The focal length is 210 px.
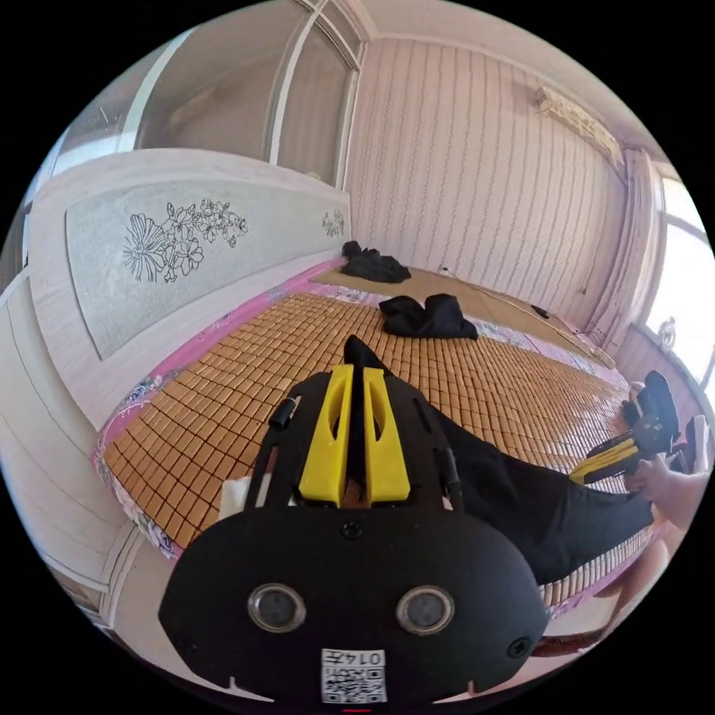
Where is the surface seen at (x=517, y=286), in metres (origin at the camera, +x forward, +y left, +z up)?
(1.747, -1.646, 0.833)

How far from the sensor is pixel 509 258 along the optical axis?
1.623 metres

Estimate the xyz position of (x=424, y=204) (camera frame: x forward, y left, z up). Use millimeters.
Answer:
(1594, -613, 1531)

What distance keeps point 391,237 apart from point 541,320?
64.73 inches

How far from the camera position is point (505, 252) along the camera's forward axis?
1609mm

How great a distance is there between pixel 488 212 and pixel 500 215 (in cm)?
12.5

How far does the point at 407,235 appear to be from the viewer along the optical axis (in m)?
1.812

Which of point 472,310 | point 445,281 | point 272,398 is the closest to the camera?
point 272,398

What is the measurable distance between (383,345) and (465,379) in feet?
0.961

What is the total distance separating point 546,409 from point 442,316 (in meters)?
0.528

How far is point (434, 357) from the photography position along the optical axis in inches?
27.59

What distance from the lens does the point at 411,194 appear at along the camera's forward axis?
1.570 metres

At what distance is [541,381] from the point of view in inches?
27.01

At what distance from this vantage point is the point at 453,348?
2.540 ft

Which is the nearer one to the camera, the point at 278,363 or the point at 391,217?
the point at 278,363

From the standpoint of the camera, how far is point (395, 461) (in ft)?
0.230

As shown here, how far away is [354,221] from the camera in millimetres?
1846

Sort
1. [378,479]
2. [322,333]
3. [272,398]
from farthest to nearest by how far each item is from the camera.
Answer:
1. [322,333]
2. [272,398]
3. [378,479]

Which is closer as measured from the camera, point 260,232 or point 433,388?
point 433,388

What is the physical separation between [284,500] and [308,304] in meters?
0.921

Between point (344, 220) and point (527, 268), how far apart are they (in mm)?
1895

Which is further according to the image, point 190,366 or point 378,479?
point 190,366

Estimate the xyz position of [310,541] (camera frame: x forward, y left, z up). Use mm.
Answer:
(43, 13, -46)
